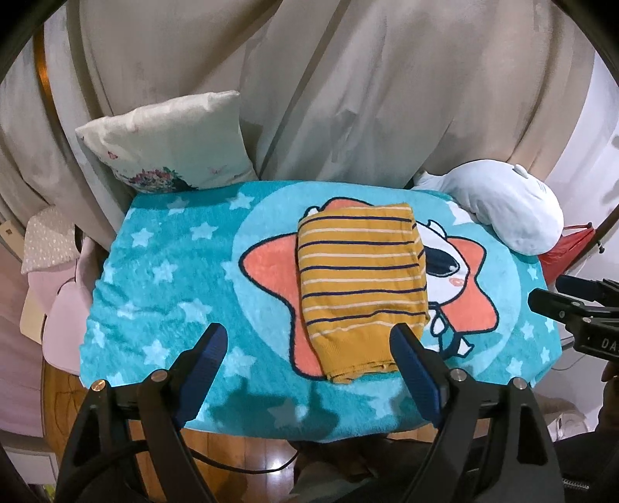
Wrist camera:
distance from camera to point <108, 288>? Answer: 0.36 metres
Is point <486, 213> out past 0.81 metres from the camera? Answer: Nope
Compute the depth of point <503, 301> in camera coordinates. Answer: 0.40 metres
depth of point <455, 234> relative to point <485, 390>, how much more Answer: 0.43 metres
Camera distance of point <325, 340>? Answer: 0.32 metres
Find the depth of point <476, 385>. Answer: 0.06 metres
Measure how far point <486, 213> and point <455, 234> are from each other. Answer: 0.11 metres
